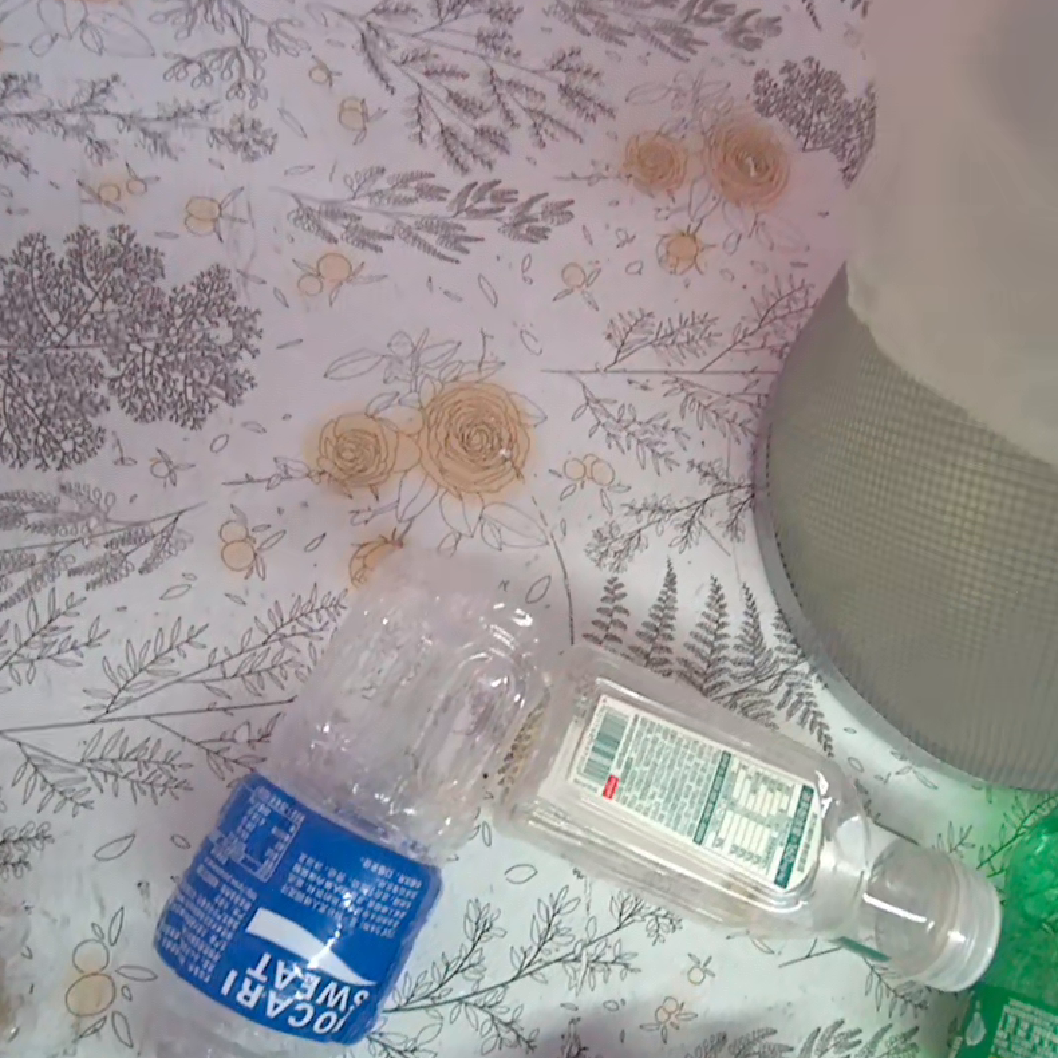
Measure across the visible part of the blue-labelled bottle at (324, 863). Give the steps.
Physical size ≈ 5.9 cm
Edges: (226, 805), (423, 922)
Apparent size = √((423 − 226)² + (922 − 805)²) = 229 px
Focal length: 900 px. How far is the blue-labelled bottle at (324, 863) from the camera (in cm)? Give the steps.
Depth = focal length × physical size ÷ apparent size = 900 × 5.9 ÷ 229 = 23.2 cm
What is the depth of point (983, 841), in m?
0.349
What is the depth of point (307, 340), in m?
0.322
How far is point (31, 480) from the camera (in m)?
0.289
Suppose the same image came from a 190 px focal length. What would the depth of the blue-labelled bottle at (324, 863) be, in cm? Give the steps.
Depth = focal length × physical size ÷ apparent size = 190 × 5.9 ÷ 229 = 4.9 cm
